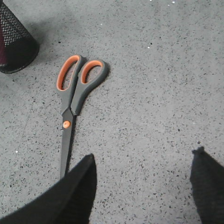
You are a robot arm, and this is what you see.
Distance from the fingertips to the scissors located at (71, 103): 234 mm.
